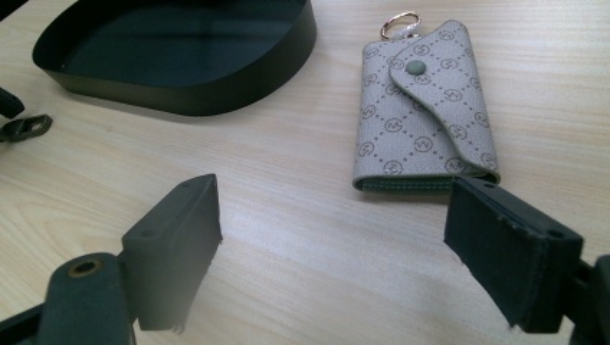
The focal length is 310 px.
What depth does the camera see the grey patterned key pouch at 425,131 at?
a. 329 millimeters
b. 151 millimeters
b
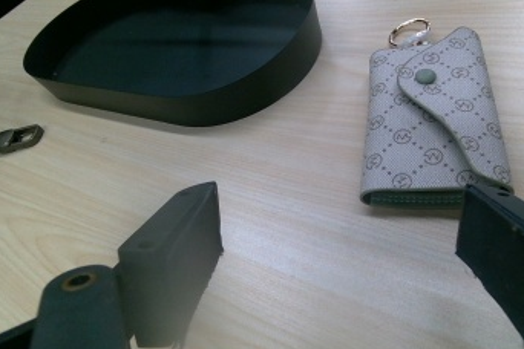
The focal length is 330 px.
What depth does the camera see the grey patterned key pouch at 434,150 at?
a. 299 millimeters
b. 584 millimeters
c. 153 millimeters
c
